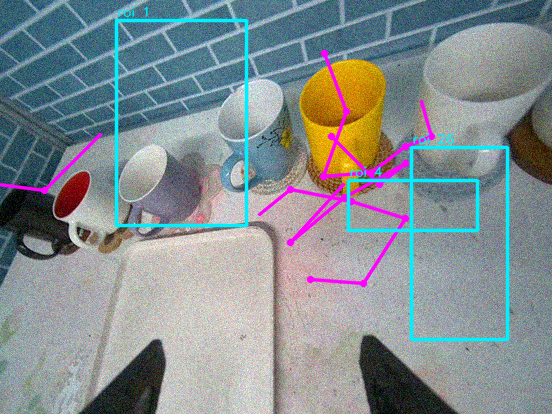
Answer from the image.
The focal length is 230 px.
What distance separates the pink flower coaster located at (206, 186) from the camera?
roughly 392 mm
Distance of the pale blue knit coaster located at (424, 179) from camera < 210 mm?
no
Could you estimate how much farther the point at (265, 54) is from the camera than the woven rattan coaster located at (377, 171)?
roughly 112 mm
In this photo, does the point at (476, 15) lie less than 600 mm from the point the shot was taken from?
yes
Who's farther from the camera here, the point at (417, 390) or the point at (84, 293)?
the point at (84, 293)
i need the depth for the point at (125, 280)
roughly 368 mm
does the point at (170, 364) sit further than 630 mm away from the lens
no
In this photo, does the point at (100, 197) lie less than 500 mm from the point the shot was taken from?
yes
